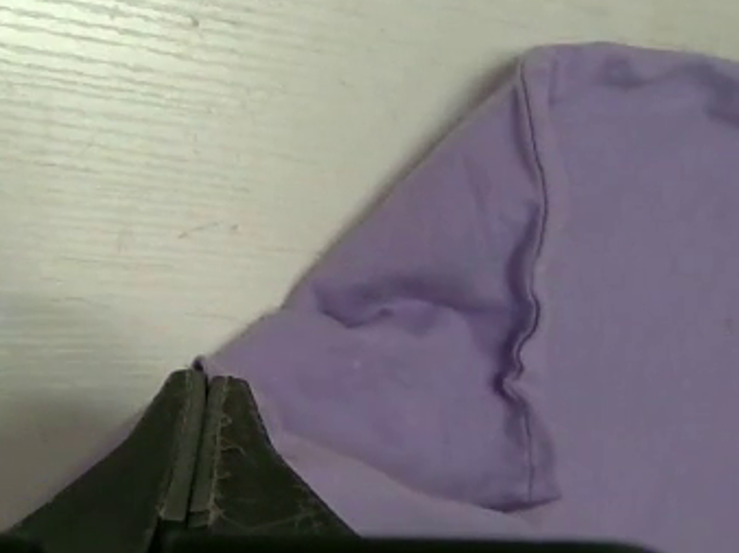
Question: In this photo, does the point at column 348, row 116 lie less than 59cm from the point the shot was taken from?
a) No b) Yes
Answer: b

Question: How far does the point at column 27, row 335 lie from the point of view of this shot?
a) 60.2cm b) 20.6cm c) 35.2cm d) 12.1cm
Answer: b

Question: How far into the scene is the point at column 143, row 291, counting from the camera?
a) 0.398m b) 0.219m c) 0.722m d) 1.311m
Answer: b

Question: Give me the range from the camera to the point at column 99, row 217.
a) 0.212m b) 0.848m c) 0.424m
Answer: a

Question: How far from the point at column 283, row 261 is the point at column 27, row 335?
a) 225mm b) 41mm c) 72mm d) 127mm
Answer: c

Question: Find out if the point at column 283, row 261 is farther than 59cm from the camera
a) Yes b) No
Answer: b

